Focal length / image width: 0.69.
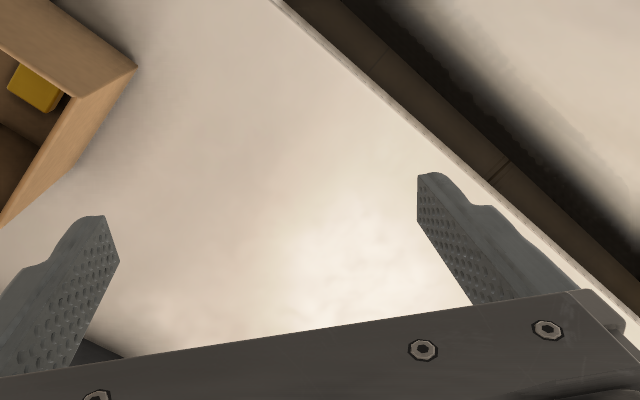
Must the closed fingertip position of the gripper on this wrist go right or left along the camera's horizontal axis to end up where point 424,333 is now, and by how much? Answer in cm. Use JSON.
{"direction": "right", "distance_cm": 3.6}

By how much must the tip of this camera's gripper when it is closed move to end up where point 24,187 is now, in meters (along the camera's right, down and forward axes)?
(-0.129, -0.013, 0.059)

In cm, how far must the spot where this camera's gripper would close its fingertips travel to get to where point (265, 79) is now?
15.9

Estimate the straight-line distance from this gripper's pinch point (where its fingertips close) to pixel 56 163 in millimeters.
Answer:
159

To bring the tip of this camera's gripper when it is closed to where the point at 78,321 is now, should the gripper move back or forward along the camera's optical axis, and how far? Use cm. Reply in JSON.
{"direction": "back", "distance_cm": 3.7}

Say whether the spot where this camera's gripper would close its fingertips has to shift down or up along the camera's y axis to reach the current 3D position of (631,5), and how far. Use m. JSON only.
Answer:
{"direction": "up", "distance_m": 0.061}

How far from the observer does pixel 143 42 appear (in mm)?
279

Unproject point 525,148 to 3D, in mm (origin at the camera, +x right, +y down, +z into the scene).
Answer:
(314, -79, 679)

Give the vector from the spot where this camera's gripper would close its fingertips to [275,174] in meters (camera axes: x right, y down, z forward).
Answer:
(-0.014, -0.025, 0.162)

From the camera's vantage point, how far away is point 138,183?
32.0 centimetres

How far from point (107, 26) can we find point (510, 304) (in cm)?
28.5

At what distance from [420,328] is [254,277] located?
300 millimetres

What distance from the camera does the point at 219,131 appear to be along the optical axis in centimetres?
30.8

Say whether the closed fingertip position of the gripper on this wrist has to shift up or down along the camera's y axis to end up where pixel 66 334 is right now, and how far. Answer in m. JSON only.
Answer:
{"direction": "down", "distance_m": 0.029}

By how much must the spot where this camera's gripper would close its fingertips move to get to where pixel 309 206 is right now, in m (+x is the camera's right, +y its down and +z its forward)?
(0.011, -0.002, 0.175)

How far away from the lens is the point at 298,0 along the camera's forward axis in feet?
3.56

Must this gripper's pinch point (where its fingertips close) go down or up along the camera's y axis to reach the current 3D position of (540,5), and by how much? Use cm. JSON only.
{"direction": "up", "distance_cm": 8.2}

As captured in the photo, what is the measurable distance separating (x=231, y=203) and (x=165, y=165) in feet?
0.18

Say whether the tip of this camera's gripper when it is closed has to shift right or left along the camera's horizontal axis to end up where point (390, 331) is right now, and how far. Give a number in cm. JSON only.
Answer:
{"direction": "right", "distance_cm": 3.1}

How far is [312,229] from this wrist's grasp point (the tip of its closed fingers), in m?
0.18
